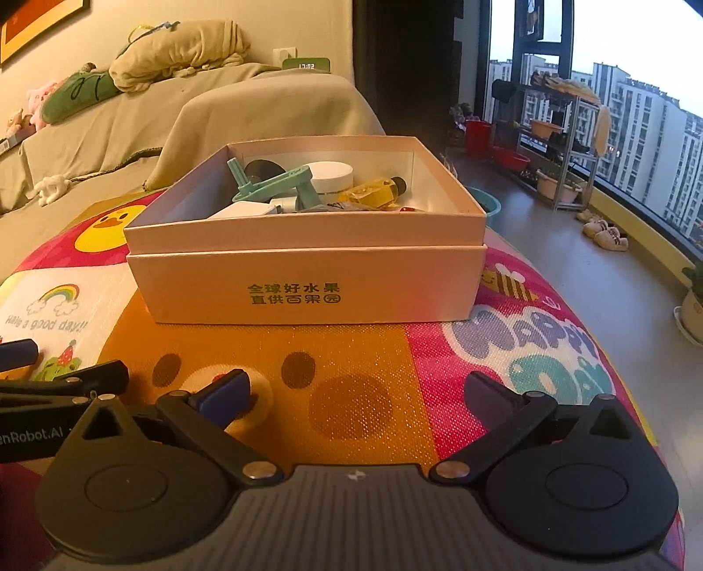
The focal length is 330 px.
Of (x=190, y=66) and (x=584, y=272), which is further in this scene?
(x=584, y=272)

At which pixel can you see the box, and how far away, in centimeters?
(308,282), 16.4 centimeters

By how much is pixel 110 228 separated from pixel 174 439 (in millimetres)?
347

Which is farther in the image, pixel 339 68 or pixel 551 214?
pixel 551 214

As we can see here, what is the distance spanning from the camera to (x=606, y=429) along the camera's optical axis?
0.07 m

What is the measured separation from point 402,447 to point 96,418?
0.373 ft

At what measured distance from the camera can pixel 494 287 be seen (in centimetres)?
21.5

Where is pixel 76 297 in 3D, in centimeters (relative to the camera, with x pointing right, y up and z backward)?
(-23.4, -0.1, -20.1)

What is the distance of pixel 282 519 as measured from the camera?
0.140 ft

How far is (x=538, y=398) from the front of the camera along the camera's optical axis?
8.2cm

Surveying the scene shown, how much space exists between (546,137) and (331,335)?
2192mm

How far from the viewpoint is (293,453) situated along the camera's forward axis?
12.4 cm

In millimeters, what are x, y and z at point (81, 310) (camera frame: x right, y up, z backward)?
(-215, -11, -190)

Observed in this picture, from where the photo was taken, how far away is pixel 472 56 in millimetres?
2577

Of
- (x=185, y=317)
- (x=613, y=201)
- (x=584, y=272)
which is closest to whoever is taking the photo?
(x=185, y=317)

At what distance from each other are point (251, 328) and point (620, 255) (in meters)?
1.91

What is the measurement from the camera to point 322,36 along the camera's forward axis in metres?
0.92

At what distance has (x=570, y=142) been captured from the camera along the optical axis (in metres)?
1.41
